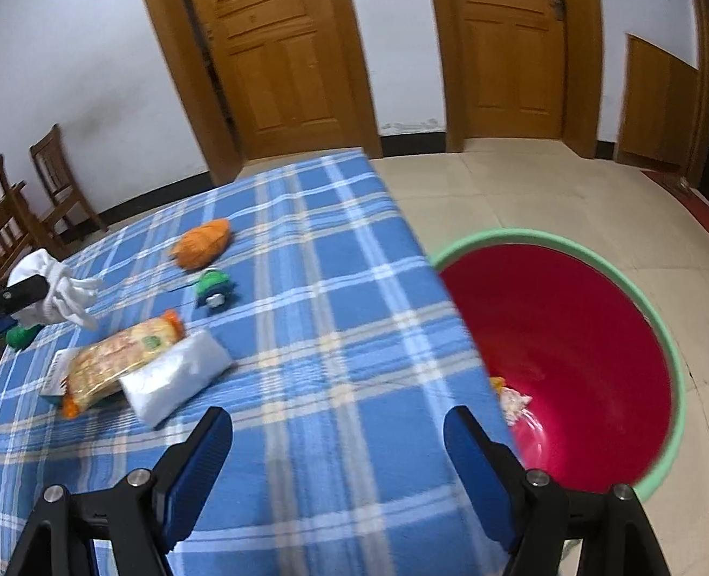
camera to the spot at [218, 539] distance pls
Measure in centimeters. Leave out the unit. 11.6
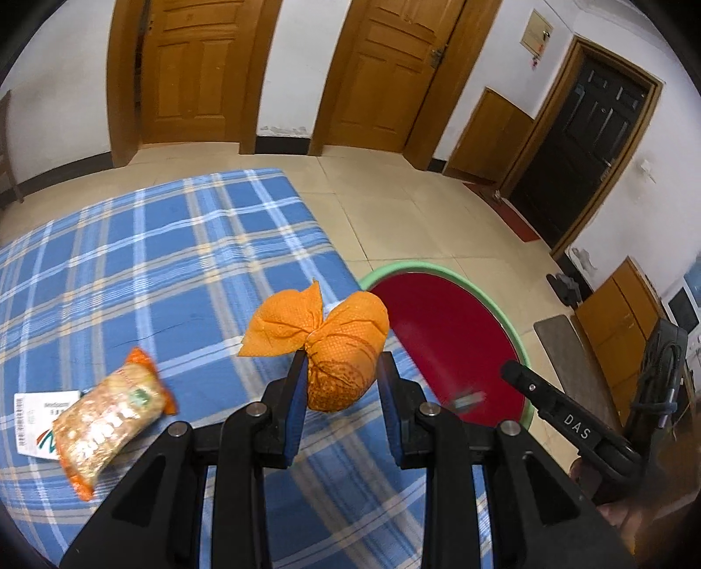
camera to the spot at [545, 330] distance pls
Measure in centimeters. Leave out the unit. 114.7
